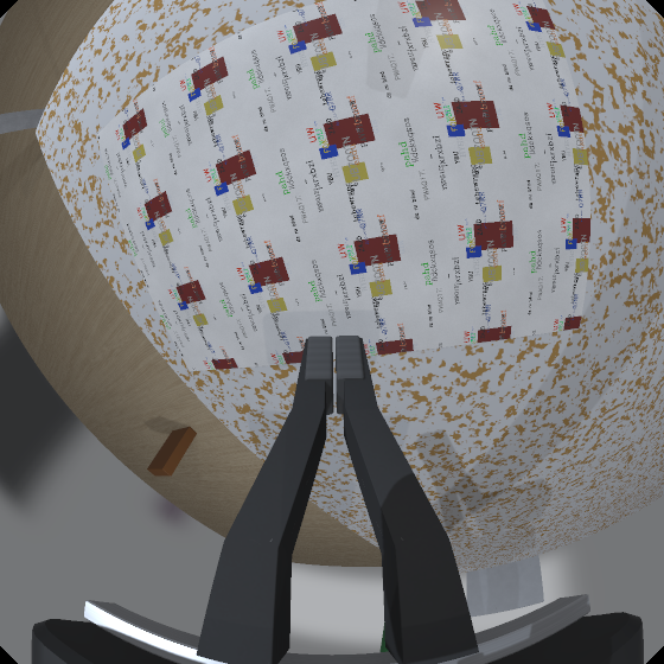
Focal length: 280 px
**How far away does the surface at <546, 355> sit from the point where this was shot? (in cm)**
15 centimeters.

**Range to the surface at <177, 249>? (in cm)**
16 centimeters.

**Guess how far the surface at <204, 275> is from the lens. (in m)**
0.17 meters.

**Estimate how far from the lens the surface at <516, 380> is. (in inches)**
7 inches.

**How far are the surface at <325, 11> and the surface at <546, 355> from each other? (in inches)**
9 inches.

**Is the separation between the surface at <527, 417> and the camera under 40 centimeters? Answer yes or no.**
Yes.

